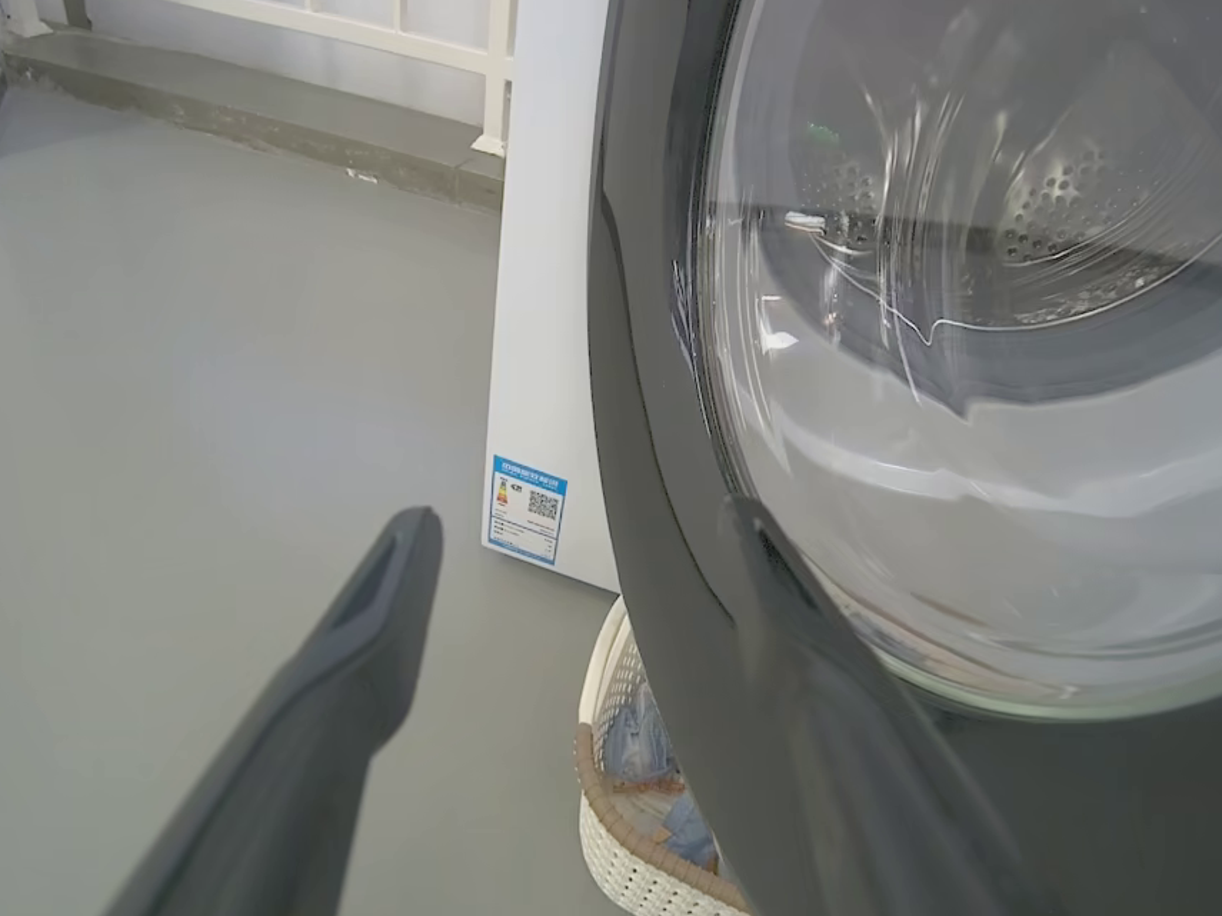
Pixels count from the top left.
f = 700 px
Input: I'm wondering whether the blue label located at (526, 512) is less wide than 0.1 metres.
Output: yes
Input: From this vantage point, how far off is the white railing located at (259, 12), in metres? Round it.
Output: 1.16 metres
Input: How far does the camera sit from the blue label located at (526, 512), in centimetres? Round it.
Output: 57 centimetres
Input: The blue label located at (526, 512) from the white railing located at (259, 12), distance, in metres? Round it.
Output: 1.08 metres
